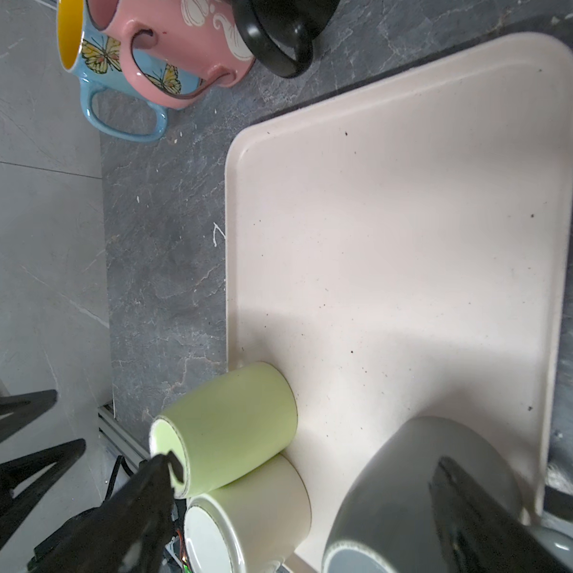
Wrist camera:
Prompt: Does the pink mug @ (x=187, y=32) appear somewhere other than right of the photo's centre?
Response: yes

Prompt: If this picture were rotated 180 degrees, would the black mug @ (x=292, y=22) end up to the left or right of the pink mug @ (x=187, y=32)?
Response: left

